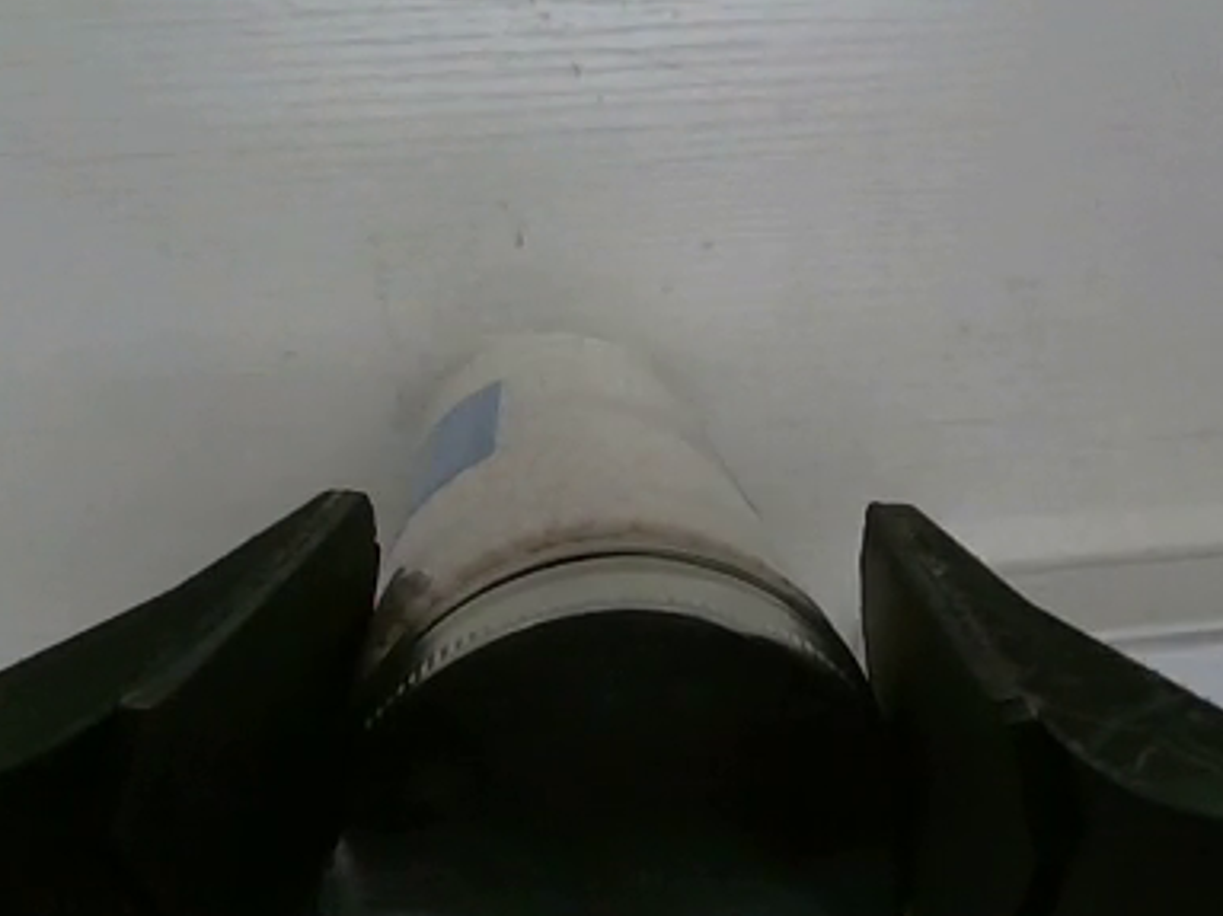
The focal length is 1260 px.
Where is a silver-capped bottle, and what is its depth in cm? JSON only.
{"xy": [611, 872], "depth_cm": 11.3}
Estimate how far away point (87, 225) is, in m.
0.278
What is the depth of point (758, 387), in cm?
30.2
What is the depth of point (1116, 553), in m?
0.320
